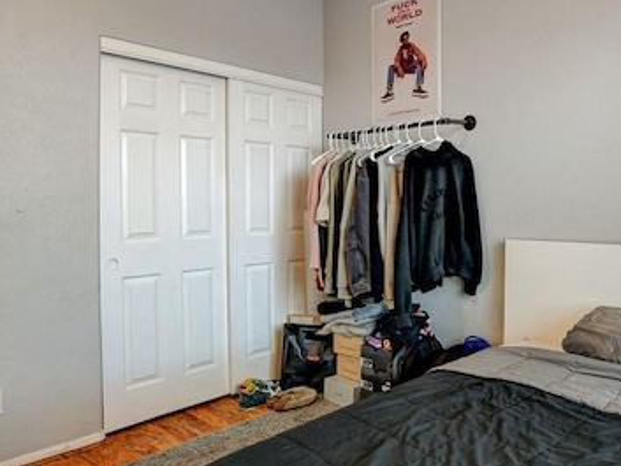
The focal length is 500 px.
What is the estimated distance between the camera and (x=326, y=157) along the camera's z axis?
10.5ft

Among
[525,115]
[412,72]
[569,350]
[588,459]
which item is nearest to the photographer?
[588,459]

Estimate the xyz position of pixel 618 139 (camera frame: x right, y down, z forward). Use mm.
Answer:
(1450, -438, 2163)

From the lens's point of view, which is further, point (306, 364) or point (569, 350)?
point (306, 364)

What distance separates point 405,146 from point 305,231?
978mm

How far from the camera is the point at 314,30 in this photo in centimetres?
359

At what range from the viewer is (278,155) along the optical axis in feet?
11.4

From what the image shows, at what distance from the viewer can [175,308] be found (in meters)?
3.08

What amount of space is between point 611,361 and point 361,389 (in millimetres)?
1469

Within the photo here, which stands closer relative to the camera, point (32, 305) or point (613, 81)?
point (613, 81)

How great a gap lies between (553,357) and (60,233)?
2.32m

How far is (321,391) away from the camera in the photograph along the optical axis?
3243 mm

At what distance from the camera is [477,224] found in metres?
2.68

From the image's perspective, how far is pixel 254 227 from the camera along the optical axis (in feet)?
11.1

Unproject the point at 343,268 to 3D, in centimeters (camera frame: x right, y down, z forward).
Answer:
(21, 20, 298)

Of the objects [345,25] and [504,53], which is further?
[345,25]

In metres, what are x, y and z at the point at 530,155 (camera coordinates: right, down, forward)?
(1.17, -0.41, 2.50)

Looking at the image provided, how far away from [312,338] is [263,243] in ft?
2.30

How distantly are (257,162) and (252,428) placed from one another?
1.60 m

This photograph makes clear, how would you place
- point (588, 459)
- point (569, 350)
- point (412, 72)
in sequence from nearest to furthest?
point (588, 459), point (569, 350), point (412, 72)

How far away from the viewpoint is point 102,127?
9.05ft

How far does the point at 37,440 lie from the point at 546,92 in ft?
9.85

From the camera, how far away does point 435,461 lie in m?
1.24
